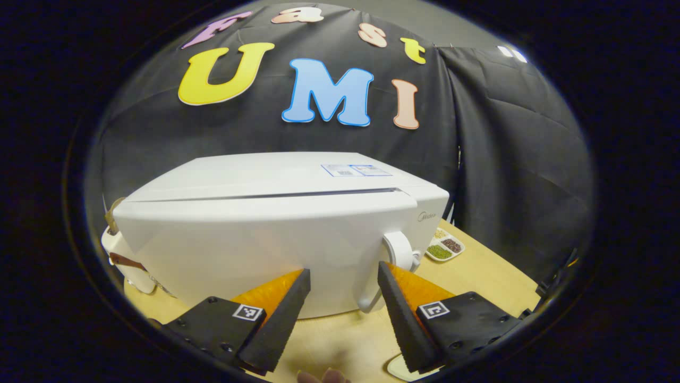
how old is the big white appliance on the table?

can't tell from the photo

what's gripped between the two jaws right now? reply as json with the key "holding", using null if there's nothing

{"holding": null}

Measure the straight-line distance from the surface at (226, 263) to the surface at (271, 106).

My estimate is 57.2 cm.

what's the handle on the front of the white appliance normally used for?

pulling the door open

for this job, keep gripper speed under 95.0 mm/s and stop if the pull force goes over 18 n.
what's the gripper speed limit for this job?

the gripper speed has to stay under 95.0 mm/s.

